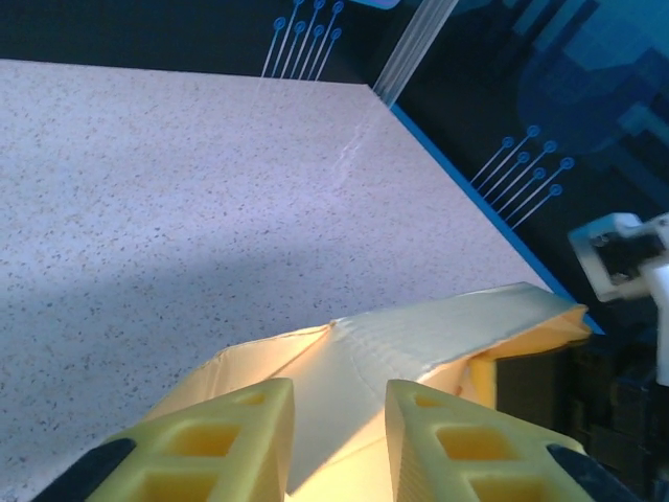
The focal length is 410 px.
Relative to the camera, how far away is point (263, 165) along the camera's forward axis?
0.502m

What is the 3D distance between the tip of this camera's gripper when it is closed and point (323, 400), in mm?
33

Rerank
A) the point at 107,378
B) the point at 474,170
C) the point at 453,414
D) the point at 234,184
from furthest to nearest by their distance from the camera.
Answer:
the point at 474,170 > the point at 234,184 > the point at 107,378 > the point at 453,414

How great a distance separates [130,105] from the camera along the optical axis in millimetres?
465

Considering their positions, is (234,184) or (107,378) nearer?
(107,378)

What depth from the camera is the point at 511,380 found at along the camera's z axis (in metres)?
0.220

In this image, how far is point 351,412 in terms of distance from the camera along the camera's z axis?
4.66 inches

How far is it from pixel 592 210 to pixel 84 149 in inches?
26.18

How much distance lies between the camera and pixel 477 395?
0.243 meters

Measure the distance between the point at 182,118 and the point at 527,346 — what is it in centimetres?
45.0

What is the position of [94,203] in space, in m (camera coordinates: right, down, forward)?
(-0.217, -0.042, 0.365)

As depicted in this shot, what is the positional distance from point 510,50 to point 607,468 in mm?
643

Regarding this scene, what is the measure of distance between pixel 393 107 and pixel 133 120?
51.2cm

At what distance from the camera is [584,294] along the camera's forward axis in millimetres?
633

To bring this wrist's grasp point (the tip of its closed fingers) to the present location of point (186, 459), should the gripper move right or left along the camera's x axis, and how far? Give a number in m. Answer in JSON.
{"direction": "left", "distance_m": 0.023}

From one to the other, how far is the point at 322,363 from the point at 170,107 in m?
0.461

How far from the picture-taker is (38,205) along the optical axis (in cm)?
34.0

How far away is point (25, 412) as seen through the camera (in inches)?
9.91

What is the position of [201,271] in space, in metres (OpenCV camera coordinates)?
(-0.121, 0.019, 0.370)

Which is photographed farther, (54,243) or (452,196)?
(452,196)

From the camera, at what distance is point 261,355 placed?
0.434 feet

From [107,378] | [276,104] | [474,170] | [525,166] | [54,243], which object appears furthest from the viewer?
[474,170]

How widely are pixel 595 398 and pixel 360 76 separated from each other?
0.696 meters

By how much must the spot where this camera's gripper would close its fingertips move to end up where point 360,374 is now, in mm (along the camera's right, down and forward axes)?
(7, 5, 34)

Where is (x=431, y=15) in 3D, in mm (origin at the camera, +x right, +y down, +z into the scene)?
(167, -406, 697)

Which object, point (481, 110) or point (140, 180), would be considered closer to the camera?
point (140, 180)

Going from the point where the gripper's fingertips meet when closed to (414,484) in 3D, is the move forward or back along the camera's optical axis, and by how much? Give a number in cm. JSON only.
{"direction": "back", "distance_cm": 2.8}
